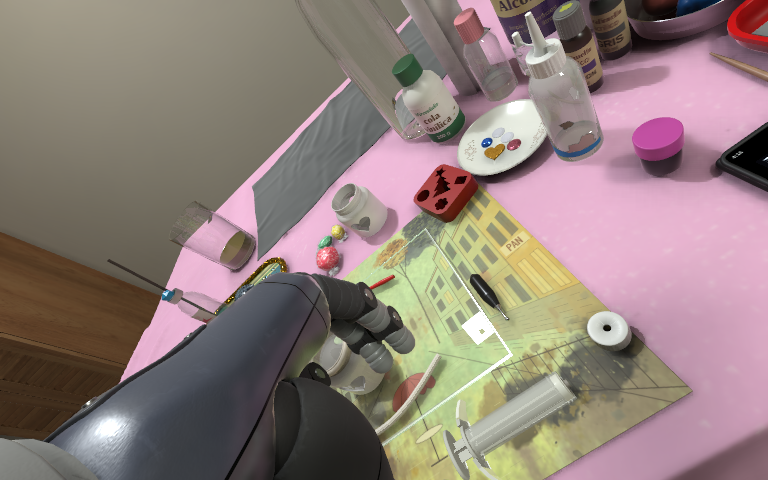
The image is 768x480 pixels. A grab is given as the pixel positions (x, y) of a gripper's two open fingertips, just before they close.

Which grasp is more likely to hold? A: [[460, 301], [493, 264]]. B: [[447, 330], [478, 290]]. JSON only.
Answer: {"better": "A", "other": "finger_hits_object"}

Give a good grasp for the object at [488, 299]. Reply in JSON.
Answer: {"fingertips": [[477, 310], [506, 286]]}

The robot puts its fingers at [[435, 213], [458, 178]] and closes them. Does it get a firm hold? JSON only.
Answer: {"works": false, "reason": "too_narrow"}

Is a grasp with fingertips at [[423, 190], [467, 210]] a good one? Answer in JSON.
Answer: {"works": true}

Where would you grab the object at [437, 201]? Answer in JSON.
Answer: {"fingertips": [[425, 223], [468, 168]]}

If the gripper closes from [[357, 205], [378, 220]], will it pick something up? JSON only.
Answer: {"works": true}

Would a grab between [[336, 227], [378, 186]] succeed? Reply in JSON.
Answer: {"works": true}

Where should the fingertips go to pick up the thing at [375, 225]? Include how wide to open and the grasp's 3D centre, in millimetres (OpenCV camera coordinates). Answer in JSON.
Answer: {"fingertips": [[344, 235], [381, 190]], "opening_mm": 77, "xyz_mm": [-27, -36, 477]}

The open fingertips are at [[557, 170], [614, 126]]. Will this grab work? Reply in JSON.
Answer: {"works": true}

